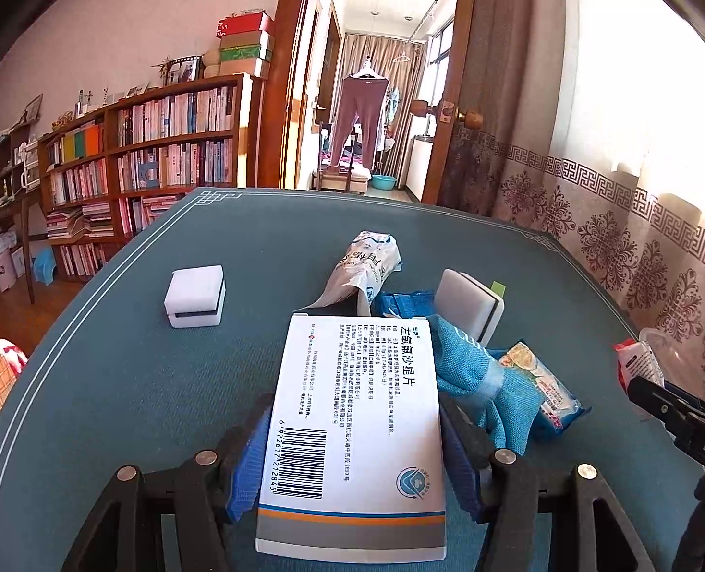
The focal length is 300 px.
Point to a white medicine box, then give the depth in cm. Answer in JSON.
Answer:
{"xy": [356, 416], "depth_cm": 9.8}

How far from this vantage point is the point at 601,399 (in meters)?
0.193

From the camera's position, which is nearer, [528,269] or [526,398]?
[526,398]

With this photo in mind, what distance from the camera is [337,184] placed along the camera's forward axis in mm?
3281

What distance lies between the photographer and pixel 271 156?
1.315 metres

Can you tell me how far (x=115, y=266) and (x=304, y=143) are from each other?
2549mm

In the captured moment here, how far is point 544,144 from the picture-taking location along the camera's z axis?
657mm

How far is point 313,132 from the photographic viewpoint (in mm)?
2710

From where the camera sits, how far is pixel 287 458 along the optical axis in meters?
0.087

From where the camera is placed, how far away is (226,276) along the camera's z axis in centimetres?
27.9

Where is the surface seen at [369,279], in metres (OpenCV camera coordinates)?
(0.013, -0.005, 0.232)

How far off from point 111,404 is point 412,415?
19.5 centimetres

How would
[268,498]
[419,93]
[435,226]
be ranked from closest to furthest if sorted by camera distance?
[268,498], [435,226], [419,93]

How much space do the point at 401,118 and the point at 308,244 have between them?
4.348 meters

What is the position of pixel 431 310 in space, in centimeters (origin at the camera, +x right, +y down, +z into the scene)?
(6.5, 2.0, 23.7)

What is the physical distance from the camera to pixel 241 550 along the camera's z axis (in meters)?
0.091

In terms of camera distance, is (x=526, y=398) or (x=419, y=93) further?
(x=419, y=93)

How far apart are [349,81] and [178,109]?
1.666 meters
